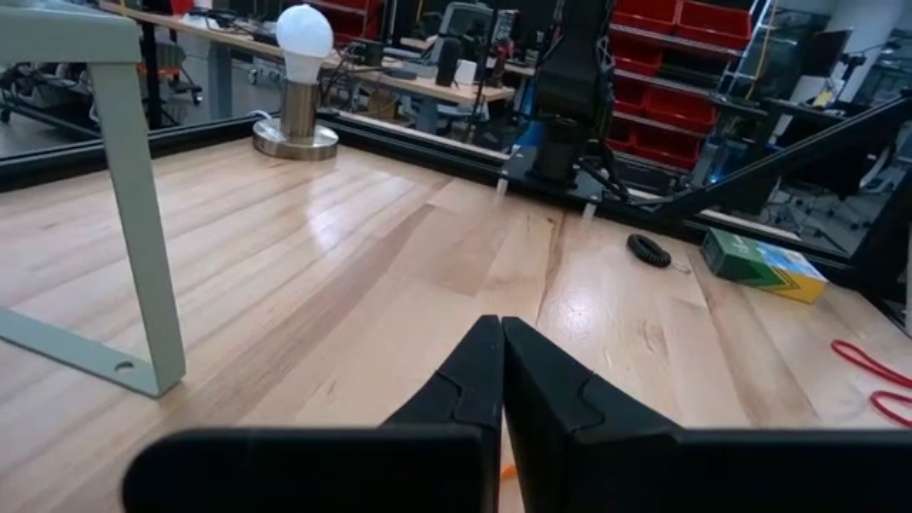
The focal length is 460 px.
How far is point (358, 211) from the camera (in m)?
0.43
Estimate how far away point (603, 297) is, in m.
0.37
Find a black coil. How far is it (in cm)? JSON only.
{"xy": [644, 248], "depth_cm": 46.4}
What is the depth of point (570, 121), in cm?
52.5
